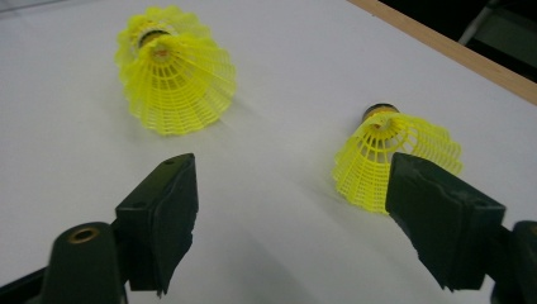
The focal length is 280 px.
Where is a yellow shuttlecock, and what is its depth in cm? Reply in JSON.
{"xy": [176, 66], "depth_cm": 19.8}
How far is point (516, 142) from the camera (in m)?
0.230
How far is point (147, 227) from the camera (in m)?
0.061
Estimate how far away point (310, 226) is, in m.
0.156
